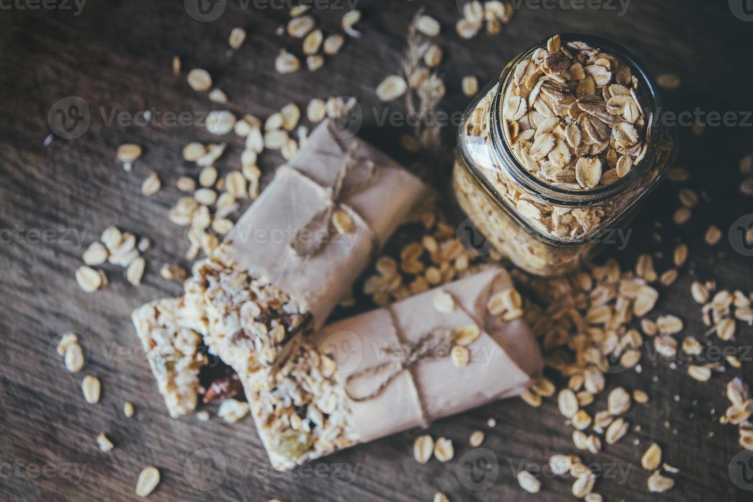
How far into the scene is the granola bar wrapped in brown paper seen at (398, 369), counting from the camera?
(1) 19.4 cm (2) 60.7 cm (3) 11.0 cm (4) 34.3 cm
4
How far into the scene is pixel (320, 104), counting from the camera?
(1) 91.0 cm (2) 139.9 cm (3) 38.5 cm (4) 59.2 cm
3
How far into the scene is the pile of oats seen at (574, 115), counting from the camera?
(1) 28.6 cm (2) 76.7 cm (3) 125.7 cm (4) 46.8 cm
1
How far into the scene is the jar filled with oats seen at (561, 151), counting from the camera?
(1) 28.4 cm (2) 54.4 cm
1
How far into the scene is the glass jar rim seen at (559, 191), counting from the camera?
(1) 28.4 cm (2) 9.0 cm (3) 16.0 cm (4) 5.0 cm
1
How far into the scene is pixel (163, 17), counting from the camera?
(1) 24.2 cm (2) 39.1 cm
2
